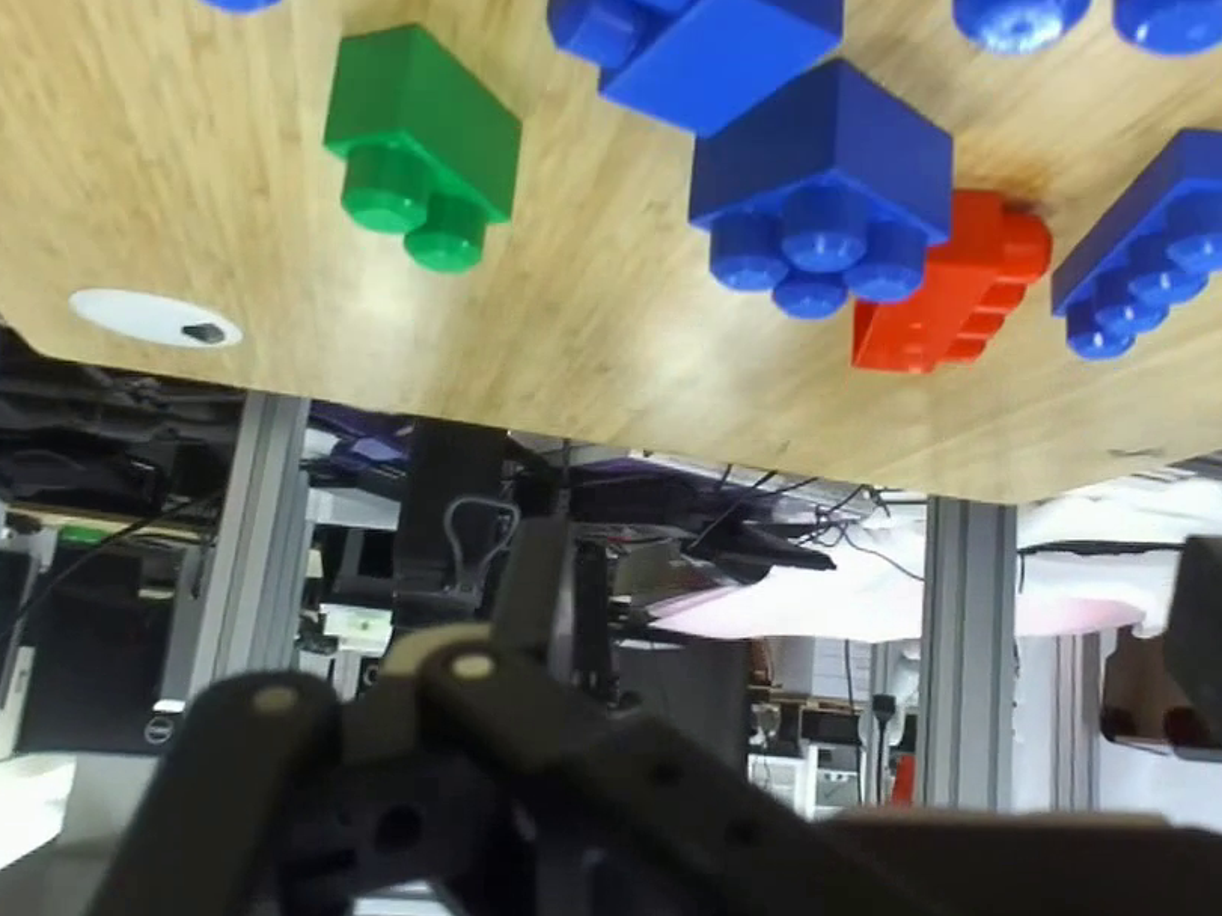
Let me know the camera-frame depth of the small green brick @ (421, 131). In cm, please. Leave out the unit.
32.9

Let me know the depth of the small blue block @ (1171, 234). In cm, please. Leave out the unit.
35.7

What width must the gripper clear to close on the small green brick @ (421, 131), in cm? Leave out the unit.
6.7

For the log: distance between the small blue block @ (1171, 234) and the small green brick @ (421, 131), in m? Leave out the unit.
0.239

